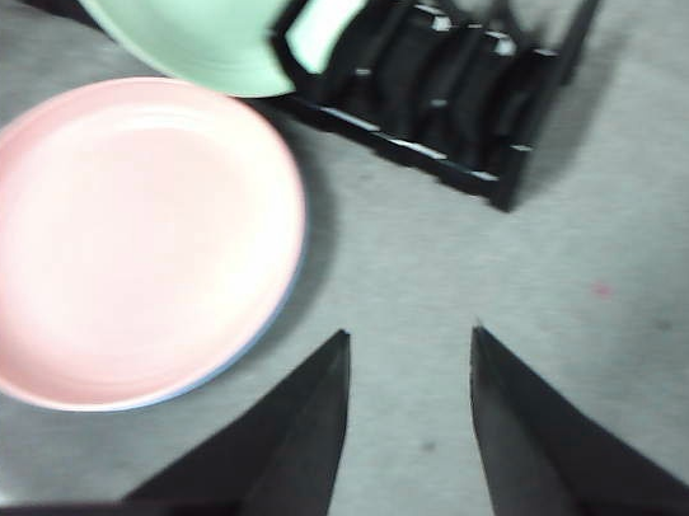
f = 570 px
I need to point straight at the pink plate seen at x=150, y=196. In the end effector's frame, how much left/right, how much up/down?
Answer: 16 centimeters left, 5 centimeters down
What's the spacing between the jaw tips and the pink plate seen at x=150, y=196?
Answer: 29 centimeters
